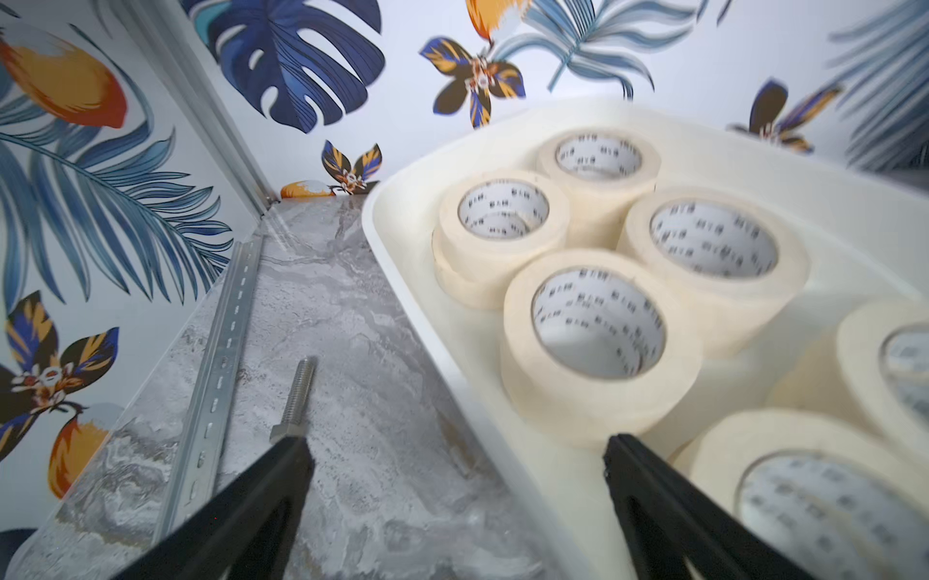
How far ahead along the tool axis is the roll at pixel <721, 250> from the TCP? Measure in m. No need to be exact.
Approximately 0.15 m.
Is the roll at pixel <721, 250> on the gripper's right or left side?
Right.
